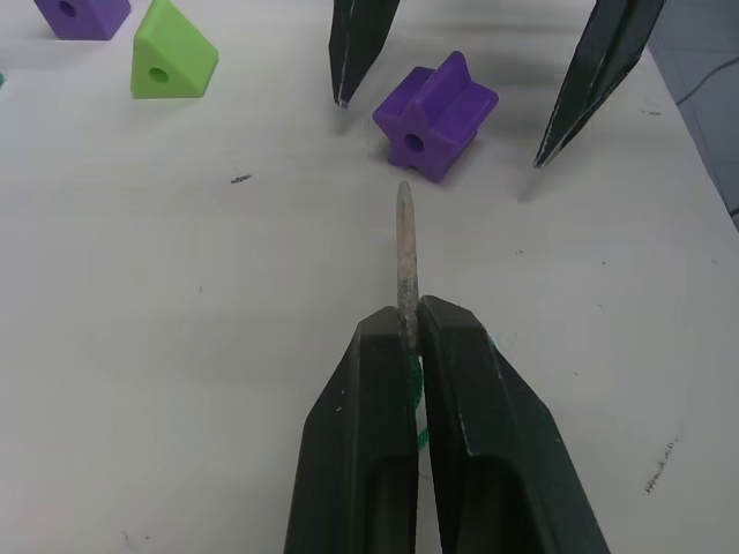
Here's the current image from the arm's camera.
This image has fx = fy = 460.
I'd like to know which is nearer the camera: the purple cross-shaped block at pixel (434, 111) or pixel (679, 523).
pixel (679, 523)
I'd like to know which is nearer the camera: pixel (542, 337) or pixel (353, 36).
pixel (542, 337)
I'd like to know which is nearer the camera: pixel (438, 327) or pixel (151, 371).
pixel (438, 327)
I'd like to know which is nearer the camera: pixel (736, 321) or pixel (237, 65).
pixel (736, 321)
